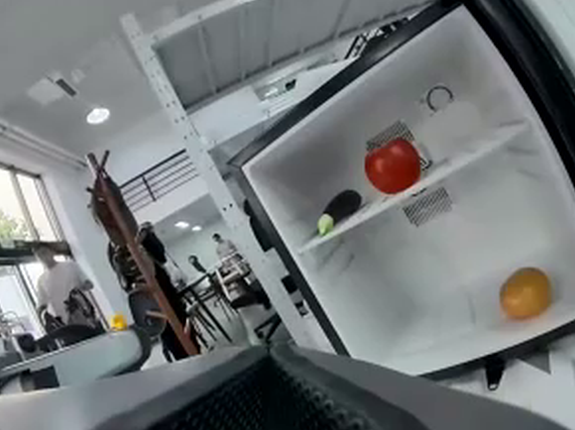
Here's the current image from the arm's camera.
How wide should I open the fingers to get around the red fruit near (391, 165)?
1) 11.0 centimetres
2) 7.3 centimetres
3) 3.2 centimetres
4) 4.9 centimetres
2)
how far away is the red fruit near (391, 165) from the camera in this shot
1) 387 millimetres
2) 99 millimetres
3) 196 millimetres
1)
